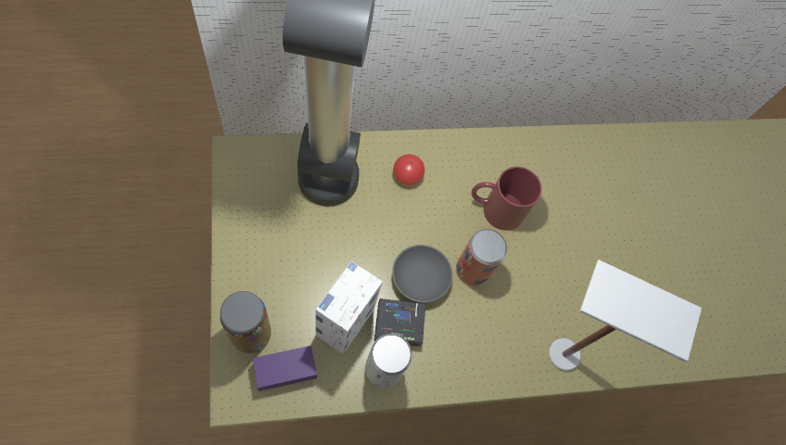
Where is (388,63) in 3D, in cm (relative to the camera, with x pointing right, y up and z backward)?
(-0.9, 33.9, -136.7)

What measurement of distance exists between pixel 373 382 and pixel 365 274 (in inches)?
8.03

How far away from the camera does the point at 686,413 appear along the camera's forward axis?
1.90 m

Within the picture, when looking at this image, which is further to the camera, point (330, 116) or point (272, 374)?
point (272, 374)

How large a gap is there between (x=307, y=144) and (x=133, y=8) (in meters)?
1.52

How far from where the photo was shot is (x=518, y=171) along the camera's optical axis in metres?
1.19

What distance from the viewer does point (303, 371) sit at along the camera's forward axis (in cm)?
105.9

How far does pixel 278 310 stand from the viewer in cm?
112.9

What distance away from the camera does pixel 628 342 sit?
1177mm

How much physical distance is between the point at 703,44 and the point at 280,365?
1137 millimetres

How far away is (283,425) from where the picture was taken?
69.32 inches

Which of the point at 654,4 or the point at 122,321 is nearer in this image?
the point at 654,4

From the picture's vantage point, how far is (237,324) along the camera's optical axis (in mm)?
969

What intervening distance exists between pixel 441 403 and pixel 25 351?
1282 mm

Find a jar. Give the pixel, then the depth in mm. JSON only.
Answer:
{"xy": [246, 322], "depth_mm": 972}

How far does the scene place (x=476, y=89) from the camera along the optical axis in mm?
1492

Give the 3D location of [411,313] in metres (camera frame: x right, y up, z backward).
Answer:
(0.032, -0.160, -1.122)

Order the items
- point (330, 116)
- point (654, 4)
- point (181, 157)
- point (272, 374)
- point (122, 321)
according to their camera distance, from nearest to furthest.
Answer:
1. point (330, 116)
2. point (272, 374)
3. point (654, 4)
4. point (122, 321)
5. point (181, 157)
